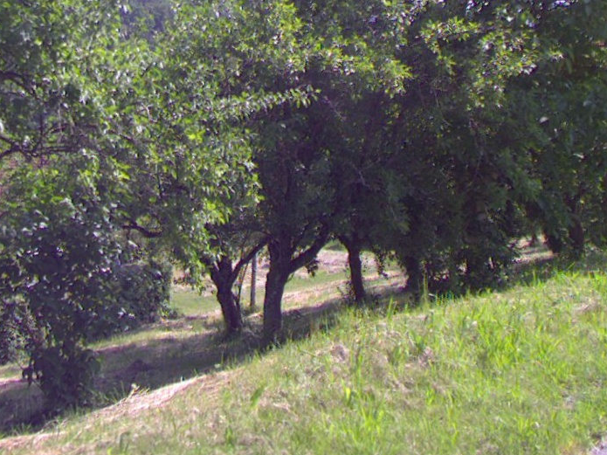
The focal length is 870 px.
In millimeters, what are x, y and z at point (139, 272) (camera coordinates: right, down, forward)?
(-6142, 1682, 32653)

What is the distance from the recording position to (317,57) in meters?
9.11

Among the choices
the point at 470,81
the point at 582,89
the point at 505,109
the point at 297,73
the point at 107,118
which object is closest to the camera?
the point at 107,118

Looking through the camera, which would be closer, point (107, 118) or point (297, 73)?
point (107, 118)

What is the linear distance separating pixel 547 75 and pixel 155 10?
6.29 m

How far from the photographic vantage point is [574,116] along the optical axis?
1210 cm

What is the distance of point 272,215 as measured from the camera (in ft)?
40.3

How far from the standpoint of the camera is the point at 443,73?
1154 cm

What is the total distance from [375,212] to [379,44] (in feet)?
6.97

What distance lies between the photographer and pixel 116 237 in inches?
268

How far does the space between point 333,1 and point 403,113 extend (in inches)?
89.8

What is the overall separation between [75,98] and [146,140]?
5.13ft

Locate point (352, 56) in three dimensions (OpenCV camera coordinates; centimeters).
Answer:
(46, -162, 875)

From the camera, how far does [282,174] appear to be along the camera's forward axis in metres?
10.4

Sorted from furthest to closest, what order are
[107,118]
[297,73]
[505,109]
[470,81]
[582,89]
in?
[582,89] → [505,109] → [470,81] → [297,73] → [107,118]

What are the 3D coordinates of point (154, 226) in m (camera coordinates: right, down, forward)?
(-1.19, 0.01, 6.93)

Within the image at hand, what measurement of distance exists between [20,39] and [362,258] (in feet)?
52.0

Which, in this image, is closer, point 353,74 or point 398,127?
point 353,74

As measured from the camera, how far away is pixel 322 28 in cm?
984

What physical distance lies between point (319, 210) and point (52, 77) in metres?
5.79

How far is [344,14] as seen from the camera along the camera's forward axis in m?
9.81

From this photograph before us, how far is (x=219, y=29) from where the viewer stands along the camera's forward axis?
924cm
